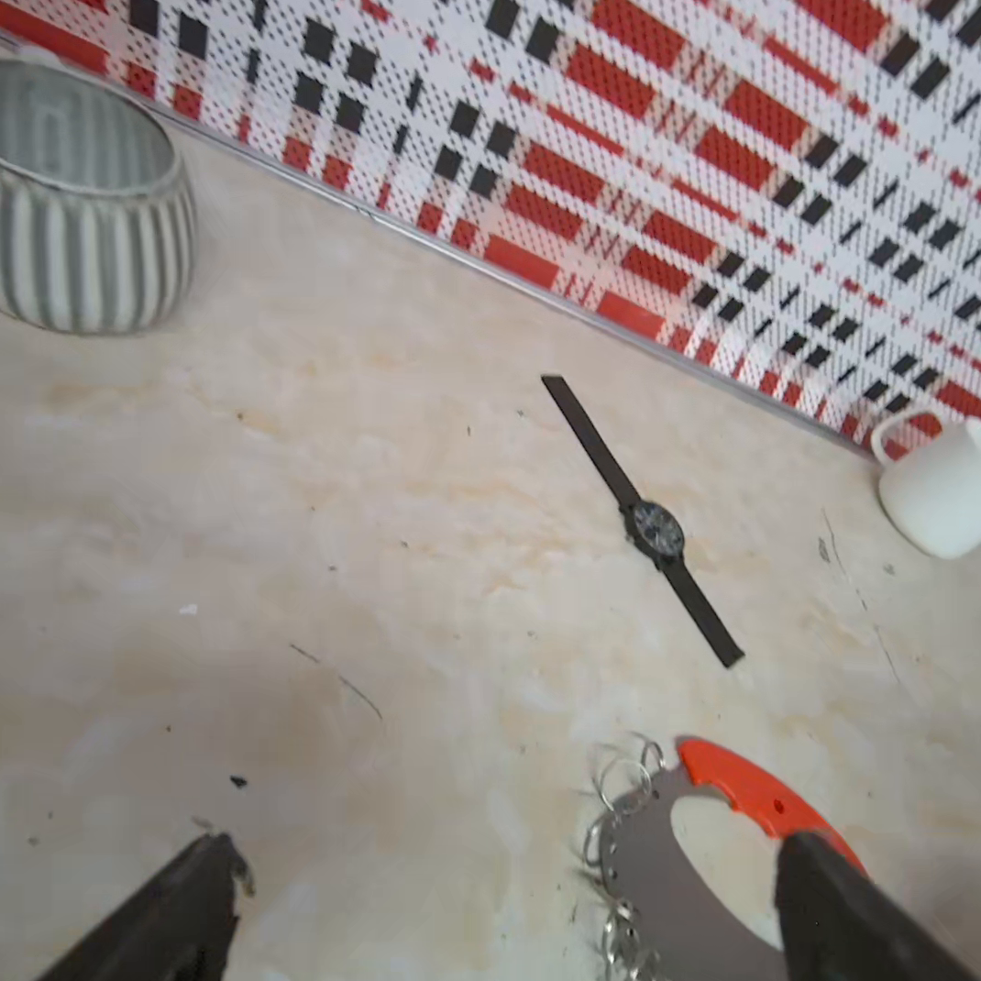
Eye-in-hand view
find the forward offset of the ribbed bowl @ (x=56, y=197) from the fingertips along the gripper's axis
Tell me briefly.
=> About 198 millimeters along the axis.
I need to point straight at the ribbed bowl. How much left/right, how much up/down? Tell me briefly.
=> 169 millimeters to the left and 84 millimeters up.
